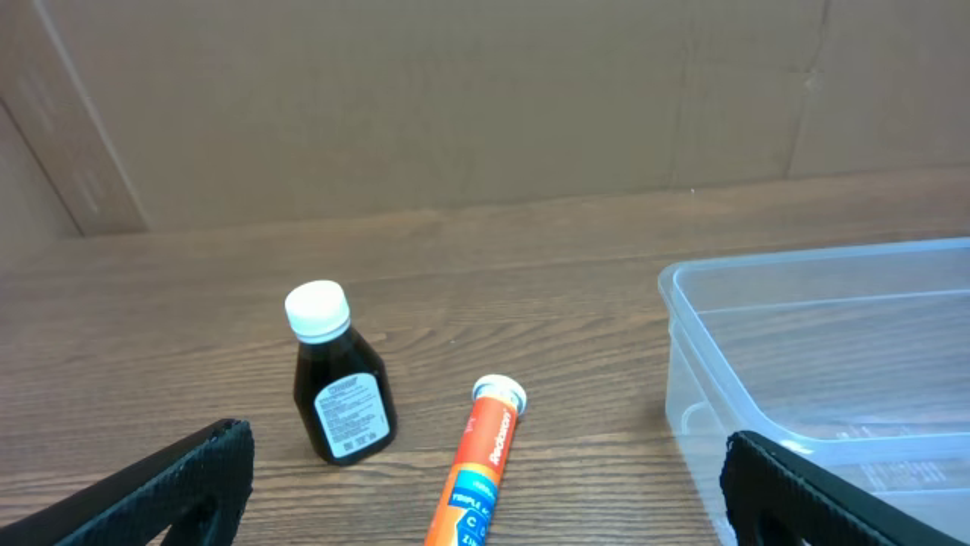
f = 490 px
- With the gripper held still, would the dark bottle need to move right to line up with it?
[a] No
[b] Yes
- b
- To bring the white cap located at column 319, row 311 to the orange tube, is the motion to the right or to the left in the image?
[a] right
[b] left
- a
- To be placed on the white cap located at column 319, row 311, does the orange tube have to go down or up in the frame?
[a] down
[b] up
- b
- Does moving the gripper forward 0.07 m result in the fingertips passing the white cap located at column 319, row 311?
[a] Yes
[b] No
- b
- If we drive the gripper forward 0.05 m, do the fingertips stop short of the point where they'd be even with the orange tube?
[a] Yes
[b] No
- a
